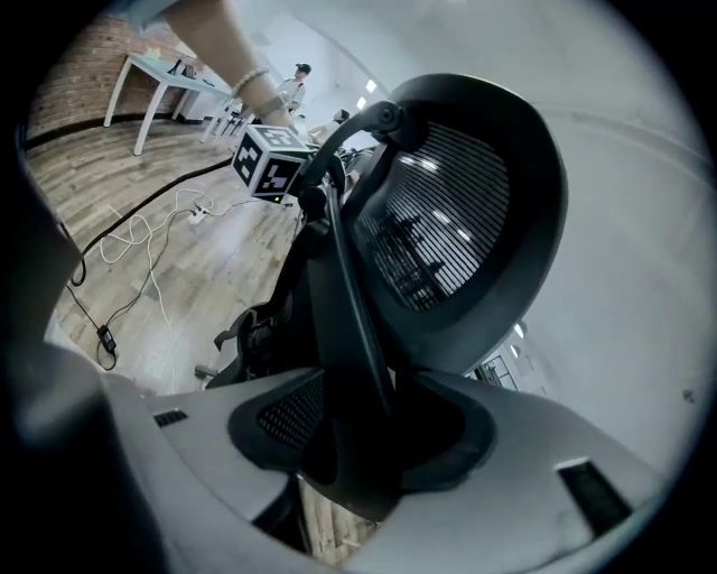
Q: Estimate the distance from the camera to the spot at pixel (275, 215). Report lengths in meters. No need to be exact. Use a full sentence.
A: The distance between the lens and the spot at pixel (275, 215) is 1.9 m.
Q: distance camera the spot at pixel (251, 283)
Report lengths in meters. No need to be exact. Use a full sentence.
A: The distance between the lens and the spot at pixel (251, 283) is 1.2 m.
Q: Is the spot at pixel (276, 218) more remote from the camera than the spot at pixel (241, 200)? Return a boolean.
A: True
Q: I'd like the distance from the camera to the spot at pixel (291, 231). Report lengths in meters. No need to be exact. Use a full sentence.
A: The spot at pixel (291, 231) appears at a camera distance of 2.0 m.
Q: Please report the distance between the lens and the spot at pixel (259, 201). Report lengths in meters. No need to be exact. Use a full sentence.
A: The spot at pixel (259, 201) appears at a camera distance of 1.7 m.
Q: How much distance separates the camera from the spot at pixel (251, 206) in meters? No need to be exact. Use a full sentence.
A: Relative to the camera, the spot at pixel (251, 206) sits at a depth of 1.6 m.
